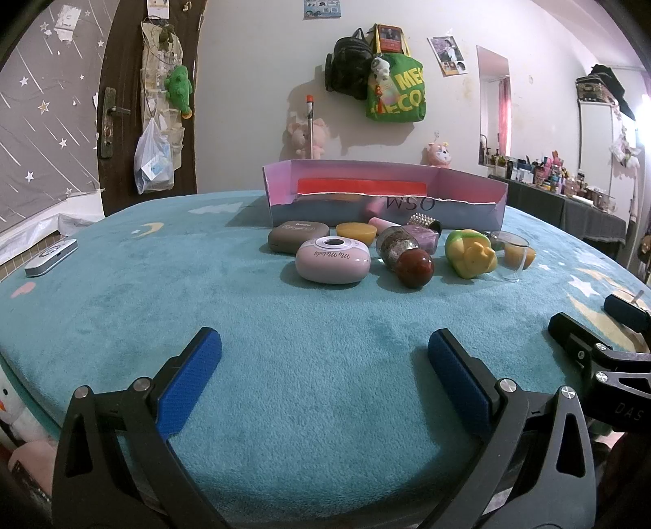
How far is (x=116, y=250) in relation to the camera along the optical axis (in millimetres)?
221

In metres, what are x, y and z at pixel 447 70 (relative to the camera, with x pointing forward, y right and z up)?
(1.064, 0.755, 1.151)

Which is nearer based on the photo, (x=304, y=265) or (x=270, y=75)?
(x=304, y=265)

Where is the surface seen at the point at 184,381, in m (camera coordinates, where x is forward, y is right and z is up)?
(0.073, -0.050, -0.044)

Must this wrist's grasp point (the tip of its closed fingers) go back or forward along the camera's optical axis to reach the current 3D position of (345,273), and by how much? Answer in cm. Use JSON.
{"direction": "forward", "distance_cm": 2.7}

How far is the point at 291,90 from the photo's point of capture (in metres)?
1.138

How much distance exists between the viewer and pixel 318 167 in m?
0.457

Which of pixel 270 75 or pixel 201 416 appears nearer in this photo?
pixel 201 416

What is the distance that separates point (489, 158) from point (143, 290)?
72.03 inches

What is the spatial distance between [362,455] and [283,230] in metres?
0.183

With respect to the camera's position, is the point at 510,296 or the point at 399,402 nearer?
the point at 399,402

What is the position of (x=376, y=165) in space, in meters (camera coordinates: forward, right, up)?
(0.456, 0.103, 0.183)

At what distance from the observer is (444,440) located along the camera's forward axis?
0.212 feet

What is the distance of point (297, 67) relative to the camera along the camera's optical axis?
1075 mm

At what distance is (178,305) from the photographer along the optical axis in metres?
0.138

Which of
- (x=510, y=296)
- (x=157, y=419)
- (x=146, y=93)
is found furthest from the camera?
(x=146, y=93)

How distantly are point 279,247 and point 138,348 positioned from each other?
5.49 inches

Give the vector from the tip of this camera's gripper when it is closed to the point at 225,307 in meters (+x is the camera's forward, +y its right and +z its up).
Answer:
(0.009, -0.058, 0.006)

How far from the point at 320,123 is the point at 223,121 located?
0.551 m

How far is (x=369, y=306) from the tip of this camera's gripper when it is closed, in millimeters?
32

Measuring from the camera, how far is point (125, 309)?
0.420 ft

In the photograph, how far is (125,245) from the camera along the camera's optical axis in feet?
0.776

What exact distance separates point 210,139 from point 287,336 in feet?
4.828

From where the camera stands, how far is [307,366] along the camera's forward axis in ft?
0.337

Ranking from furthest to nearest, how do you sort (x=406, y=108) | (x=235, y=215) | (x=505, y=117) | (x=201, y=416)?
(x=505, y=117), (x=406, y=108), (x=235, y=215), (x=201, y=416)

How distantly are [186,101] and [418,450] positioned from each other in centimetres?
133.0

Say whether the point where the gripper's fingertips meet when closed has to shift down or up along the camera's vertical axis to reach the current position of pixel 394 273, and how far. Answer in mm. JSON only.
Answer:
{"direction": "up", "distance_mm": 24}
